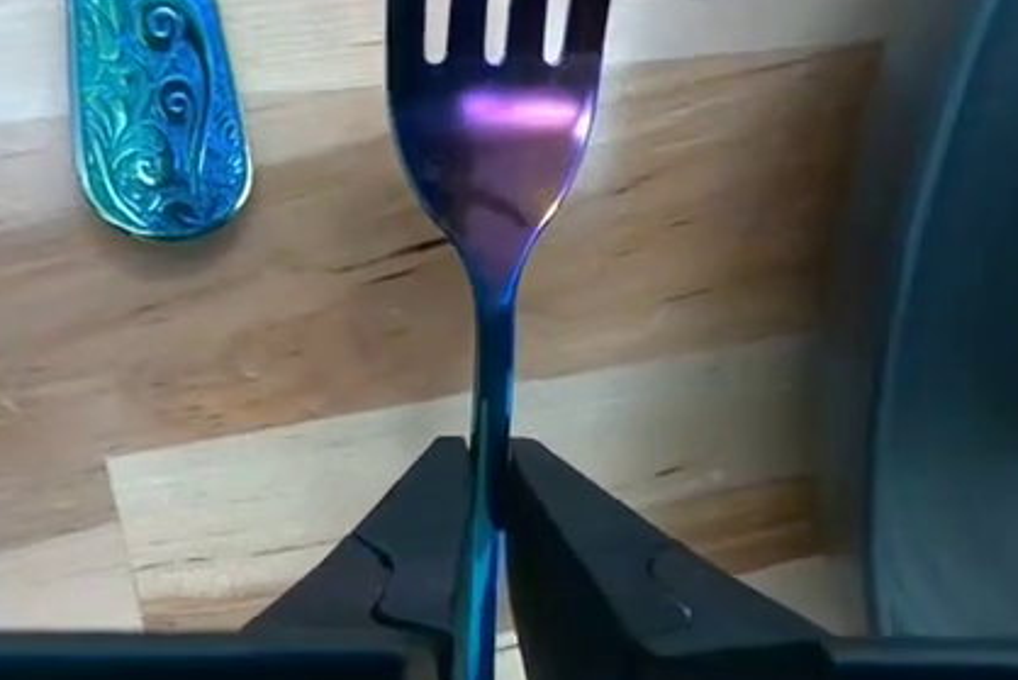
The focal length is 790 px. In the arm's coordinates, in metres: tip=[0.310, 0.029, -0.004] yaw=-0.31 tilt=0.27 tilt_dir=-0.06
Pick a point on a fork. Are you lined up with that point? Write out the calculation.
Fork: at (493, 127)
Where the gripper would land: (478, 451)
Offset right in the picture ≈ -0.002 m
Offset up in the picture ≈ 0.047 m
Picture right, in the arm's axes = (cos(yaw), sin(yaw)) = (cos(-0.31), sin(-0.31)) = (0.952, -0.305)
Picture up, in the arm's axes = (-sin(yaw), cos(yaw)) = (0.305, 0.952)
Move = offset right × picture right + offset up × picture up = -0.002 × (0.952, -0.305) + 0.047 × (0.305, 0.952) = (0.012, 0.045) m
Target = tip + move = (0.310, 0.029) + (0.012, 0.045) = (0.322, 0.074) m
Distance to move = √(0.012² + 0.045²) = 0.047 m
Lined up (within 0.02 m)? 0.047 ≥ 0.02, so no
